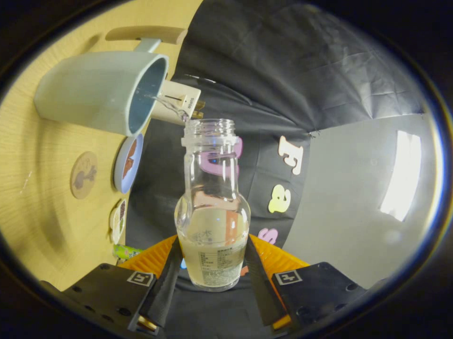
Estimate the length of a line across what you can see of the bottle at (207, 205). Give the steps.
True size ≈ 5.5 cm
Edges: (176, 205), (248, 205)
Size in the image = 248 - 176 = 72 px
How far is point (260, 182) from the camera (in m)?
1.131
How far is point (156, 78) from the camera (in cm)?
14.1
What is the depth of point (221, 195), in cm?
10.6
